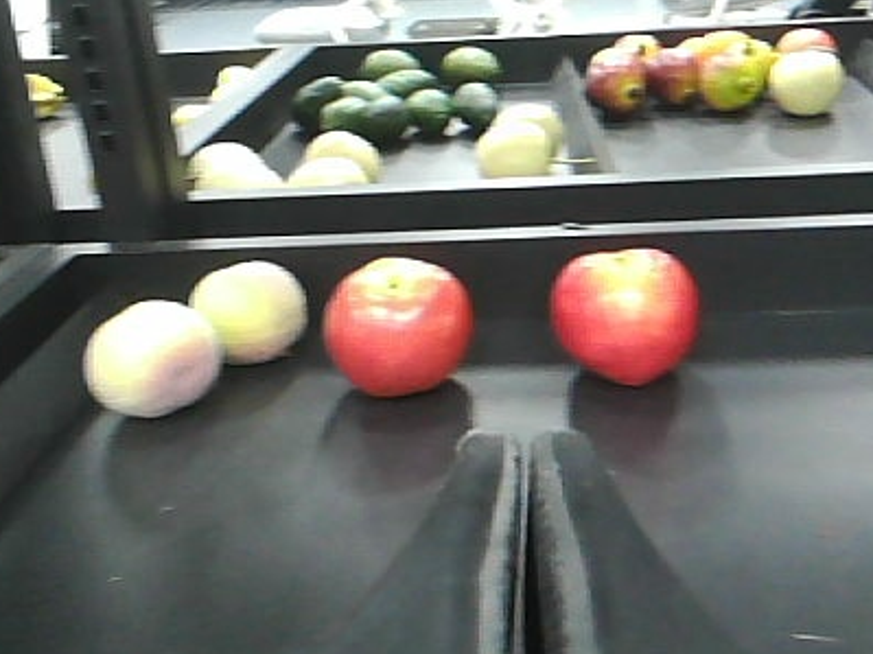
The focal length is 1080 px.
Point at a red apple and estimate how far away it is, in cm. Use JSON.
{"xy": [399, 318], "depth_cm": 70.3}
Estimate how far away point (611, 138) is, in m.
1.29
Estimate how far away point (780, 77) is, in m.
1.33
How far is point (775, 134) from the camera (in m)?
1.28
